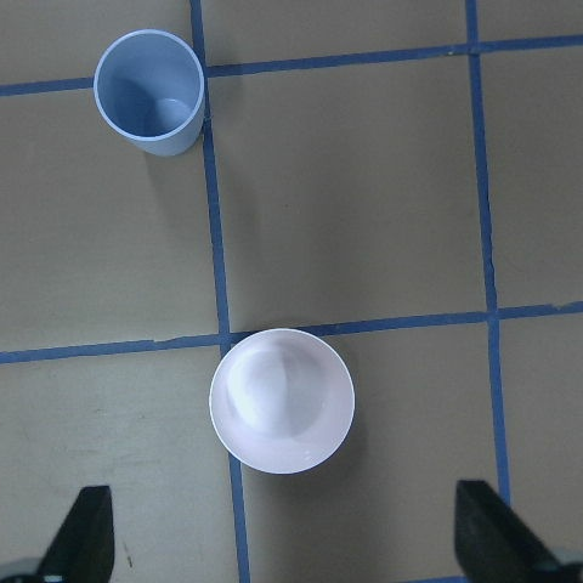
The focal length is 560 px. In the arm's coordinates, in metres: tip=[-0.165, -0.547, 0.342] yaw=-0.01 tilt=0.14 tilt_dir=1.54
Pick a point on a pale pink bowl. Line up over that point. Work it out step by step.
Pale pink bowl: pixel (283, 397)
Spot straight below the gripper: (253, 370)
Error right in the image ≈ 0.026 m
Error up in the image ≈ -0.026 m
Image right, in the arm's axes = (cos(yaw), sin(yaw)) = (cos(-0.01), sin(-0.01)) = (1.000, -0.010)
Image up, in the arm's axes = (-sin(yaw), cos(yaw)) = (0.010, 1.000)
Move = error right × image right + error up × image up = 0.026 × (1.000, -0.010) + (-0.026) × (0.010, 1.000) = (0.026, -0.026) m
Goal = tip + move = (-0.165, -0.547) + (0.026, -0.026) = (-0.139, -0.573) m
Distance to move = √(0.026² + (-0.026)²) = 0.037 m
Lined up to begin with (within 0.02 m)? 0.037 ≥ 0.02, so no
